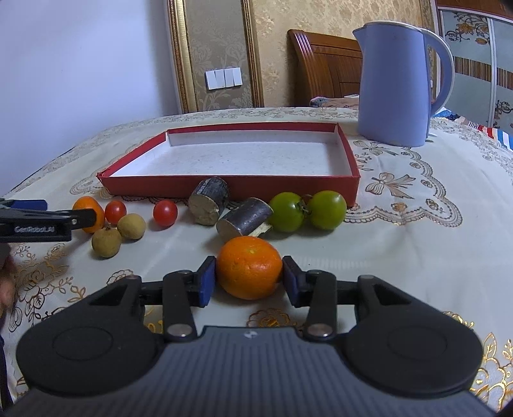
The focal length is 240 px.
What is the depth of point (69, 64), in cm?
68.5
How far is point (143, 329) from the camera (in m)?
0.053
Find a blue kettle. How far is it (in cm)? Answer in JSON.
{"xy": [396, 110], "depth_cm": 33.9}
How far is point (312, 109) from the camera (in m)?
0.625
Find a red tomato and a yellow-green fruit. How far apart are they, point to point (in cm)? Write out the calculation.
Red tomato: pixel (164, 210), depth ≈ 22.3 cm
Yellow-green fruit: pixel (130, 225), depth ≈ 20.5 cm
Gap across the image ≈ 3.2 cm
Depth gap = 22.3 − 20.5 = 1.8 cm
Total distance = √(gap across the image² + depth gap²) = √(3.2² + 1.8²) = 3.7 cm
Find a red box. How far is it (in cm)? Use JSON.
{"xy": [264, 159], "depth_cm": 33.3}
